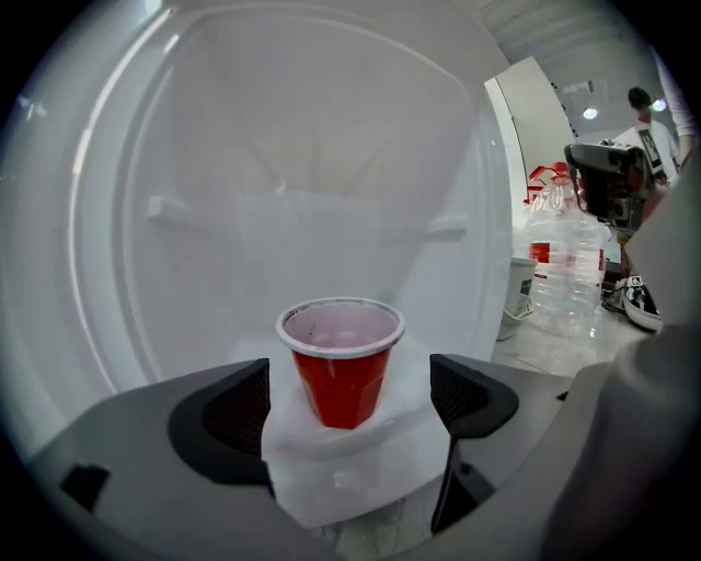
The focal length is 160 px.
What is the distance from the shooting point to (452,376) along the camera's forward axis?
6.9 centimetres

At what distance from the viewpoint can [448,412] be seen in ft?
0.230

